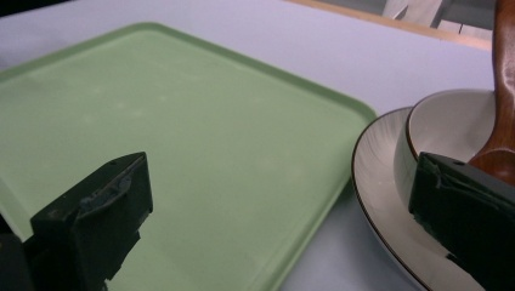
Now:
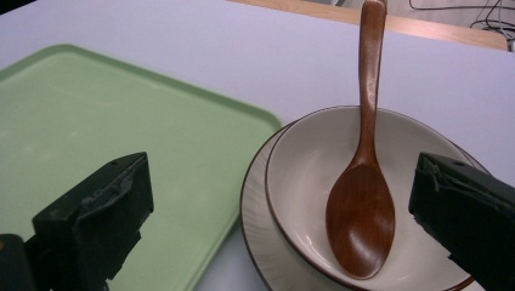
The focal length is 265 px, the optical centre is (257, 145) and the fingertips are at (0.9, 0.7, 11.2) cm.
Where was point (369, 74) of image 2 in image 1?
[505, 60]
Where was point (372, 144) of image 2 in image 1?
[512, 128]
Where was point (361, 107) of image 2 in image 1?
[496, 91]
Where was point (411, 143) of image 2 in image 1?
out of view
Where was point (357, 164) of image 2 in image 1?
[493, 148]
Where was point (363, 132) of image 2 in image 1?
[500, 116]
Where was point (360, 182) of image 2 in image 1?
[499, 167]
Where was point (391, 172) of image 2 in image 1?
out of view
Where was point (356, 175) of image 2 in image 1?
[492, 160]
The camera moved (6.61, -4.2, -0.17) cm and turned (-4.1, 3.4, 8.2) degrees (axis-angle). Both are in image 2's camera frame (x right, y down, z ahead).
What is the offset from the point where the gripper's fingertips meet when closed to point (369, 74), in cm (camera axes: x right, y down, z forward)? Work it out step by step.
Same point in image 1: (505, 60)
Lens distortion: small
Without the rotation = (505, 60) rotated by (4.1, -3.4, -8.2) degrees = (468, 10)
Disparity in x = 468 - 369 = 99 px
Pixels from centre = 468 - 257 = 211 px
Depth = (focal length · move right - pixels from centre · move ahead) / disparity = (265 · 6.61 - 211 · (-0.17)) / 99 = (1751.65 - (-35.87)) / 99 = 1787.52 / 99 = 18.1 cm
Right of the camera = (x - centre x) · depth / focal length = (369 - 257) · 18.1 / 265 = 7.6 cm
Down from the camera = (y - centre y) · depth / focal length = (74 - 145) · 18.1 / 265 = -4.8 cm
From the fingertips = (right, down, depth) - fingertips = (7.6, -4.8, 18.1) - (0.9, 0.7, 11.2) = (6.7, -5.5, 6.9) cm
If I closed now, would that point be between the fingertips? no
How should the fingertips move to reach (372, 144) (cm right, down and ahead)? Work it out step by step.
Same point in image 1: (512, 128)
Lens distortion: small
Without the rotation = (512, 128) rotated by (4.1, -3.4, -8.2) degrees = (480, 77)
Disparity in x = 480 - 372 = 108 px
Pixels from centre = 480 - 257 = 223 px
Depth = (focal length · move right - pixels from centre · move ahead) / disparity = (265 · 6.61 - 223 · (-0.17)) / 108 = (1751.65 - (-37.91)) / 108 = 1789.56 / 108 = 16.6 cm
Right of the camera = (x - centre x) · depth / focal length = (372 - 257) · 16.6 / 265 = 7.2 cm
Down from the camera = (y - centre y) · depth / focal length = (144 - 145) · 16.6 / 265 = -0.1 cm
From the fingertips = (right, down, depth) - fingertips = (7.2, -0.1, 16.6) - (0.9, 0.7, 11.2) = (6.3, -0.8, 5.4) cm
If I closed now, would that point be between the fingertips? no
